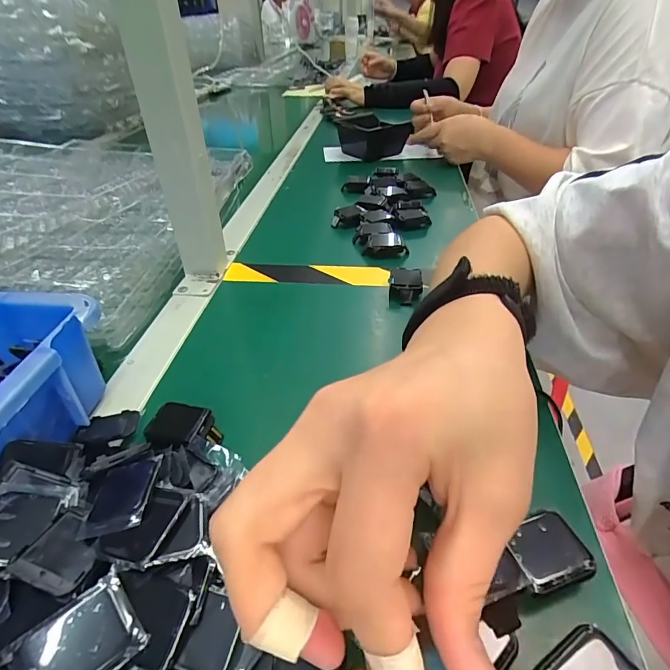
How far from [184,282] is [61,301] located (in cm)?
16.8

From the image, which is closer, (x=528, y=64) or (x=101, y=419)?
(x=101, y=419)

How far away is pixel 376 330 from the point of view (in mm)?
390

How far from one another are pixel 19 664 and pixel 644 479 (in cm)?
34.4

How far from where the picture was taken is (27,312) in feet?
0.959

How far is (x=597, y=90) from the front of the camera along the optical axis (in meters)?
0.567

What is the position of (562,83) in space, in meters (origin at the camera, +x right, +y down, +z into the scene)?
(0.329, -0.363, 0.611)

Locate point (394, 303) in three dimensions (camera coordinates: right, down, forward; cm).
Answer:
(6.0, -3.2, 42.0)

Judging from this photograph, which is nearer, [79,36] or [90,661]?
[90,661]

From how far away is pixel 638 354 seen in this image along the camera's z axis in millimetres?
301

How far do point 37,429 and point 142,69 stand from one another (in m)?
0.285

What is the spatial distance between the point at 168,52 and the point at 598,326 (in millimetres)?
388

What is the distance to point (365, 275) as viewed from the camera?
18.24 inches

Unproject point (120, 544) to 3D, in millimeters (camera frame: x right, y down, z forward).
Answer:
(-101, 99, 199)

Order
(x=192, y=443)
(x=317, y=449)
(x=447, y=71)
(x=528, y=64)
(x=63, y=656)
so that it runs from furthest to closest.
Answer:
(x=447, y=71) → (x=528, y=64) → (x=192, y=443) → (x=63, y=656) → (x=317, y=449)

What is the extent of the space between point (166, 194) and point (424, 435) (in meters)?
0.393

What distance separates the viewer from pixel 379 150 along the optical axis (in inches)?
31.46

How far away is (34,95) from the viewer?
901 millimetres

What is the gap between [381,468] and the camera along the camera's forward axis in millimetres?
107

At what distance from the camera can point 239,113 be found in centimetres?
197.7

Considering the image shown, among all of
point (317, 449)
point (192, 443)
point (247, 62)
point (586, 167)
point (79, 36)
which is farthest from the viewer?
point (247, 62)
